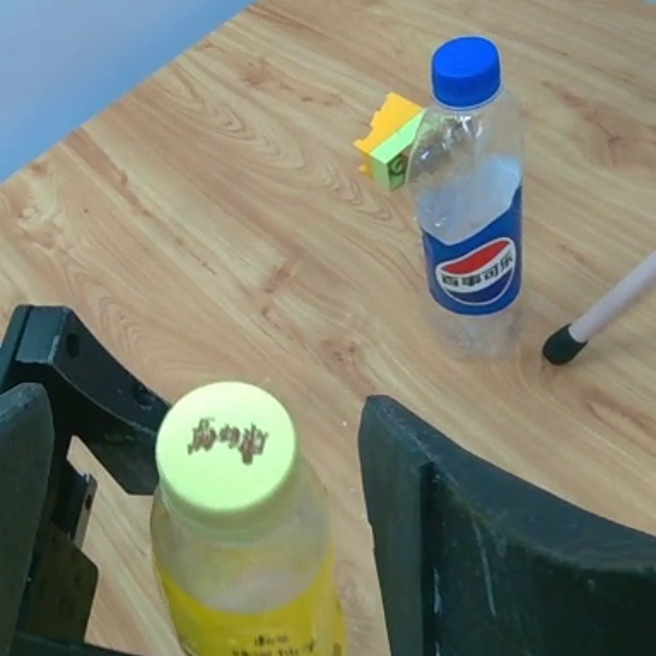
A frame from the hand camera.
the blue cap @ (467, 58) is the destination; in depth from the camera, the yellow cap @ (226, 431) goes farther
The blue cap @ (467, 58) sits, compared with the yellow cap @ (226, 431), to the right in the photo.
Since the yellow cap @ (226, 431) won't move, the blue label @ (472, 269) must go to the left in the image to meet it.
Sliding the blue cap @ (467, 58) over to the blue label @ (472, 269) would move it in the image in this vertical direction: down.
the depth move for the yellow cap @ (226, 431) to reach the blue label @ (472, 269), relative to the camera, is farther
